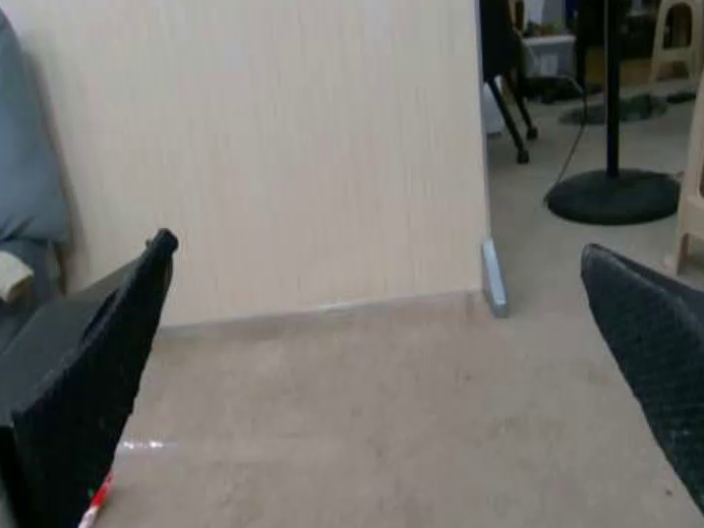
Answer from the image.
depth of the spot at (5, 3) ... 118 centimetres
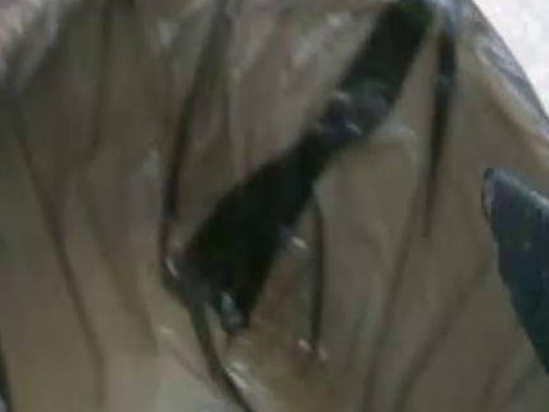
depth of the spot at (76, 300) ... 31 centimetres
